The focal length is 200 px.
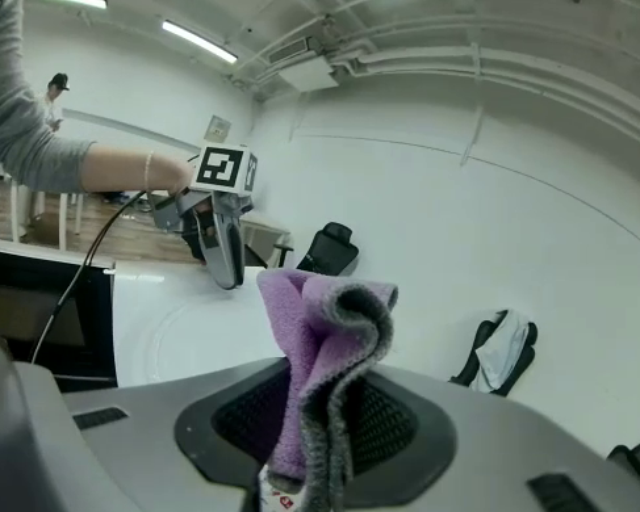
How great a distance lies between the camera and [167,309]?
18.5 cm

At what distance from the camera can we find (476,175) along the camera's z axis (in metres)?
1.332

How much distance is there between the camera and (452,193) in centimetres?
145.5

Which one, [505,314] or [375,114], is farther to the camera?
[375,114]

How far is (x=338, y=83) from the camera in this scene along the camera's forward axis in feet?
7.147

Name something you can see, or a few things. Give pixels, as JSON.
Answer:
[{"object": "cloth", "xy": [323, 351]}]

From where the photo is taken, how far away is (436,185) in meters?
1.551

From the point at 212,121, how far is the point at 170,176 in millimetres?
4634

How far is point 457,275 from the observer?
1.371m

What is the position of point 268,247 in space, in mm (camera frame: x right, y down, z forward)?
(-804, -136, 3050)

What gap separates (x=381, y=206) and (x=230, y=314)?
189.3cm

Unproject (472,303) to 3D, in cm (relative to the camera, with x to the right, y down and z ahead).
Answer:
(116.8, 36.1, 126.6)

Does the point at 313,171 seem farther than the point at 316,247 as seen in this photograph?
Yes

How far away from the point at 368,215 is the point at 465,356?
1547 mm

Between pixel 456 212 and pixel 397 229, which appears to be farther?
pixel 397 229

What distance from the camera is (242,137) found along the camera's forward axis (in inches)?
156.96

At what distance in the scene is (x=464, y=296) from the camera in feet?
4.324

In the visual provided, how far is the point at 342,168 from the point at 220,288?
2.299 metres
